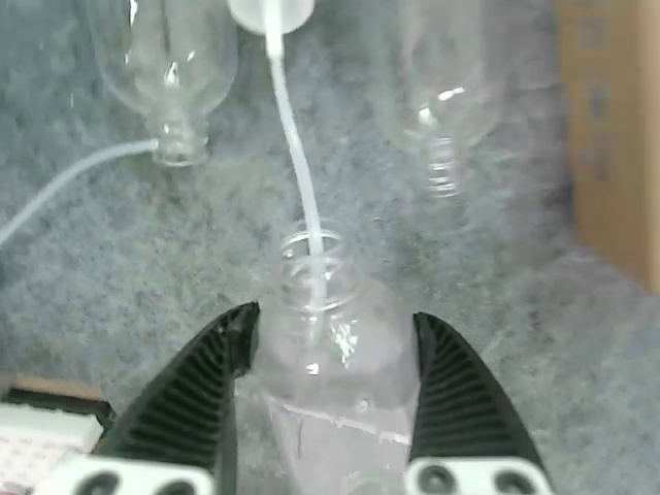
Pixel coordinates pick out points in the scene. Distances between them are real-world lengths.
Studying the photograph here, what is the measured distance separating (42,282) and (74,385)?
0.053 meters

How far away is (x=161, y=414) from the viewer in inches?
3.56

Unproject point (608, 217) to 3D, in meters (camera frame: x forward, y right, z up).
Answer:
(0.174, 0.100, 0.012)

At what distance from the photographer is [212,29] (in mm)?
163

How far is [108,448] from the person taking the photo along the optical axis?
8.1cm

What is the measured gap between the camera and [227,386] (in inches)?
4.05

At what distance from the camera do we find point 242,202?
0.614ft

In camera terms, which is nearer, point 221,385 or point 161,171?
point 221,385

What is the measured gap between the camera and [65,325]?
0.207 m

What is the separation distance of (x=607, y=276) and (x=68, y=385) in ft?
0.822

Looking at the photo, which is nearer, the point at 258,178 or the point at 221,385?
the point at 221,385

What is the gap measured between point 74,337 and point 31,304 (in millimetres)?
23

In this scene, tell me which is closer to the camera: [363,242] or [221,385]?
[221,385]

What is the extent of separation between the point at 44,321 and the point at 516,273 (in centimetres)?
20.9

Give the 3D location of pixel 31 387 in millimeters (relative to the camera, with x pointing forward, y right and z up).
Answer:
(218, -145, -65)

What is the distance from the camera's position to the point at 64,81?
0.169m

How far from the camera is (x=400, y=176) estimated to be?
18.7 centimetres
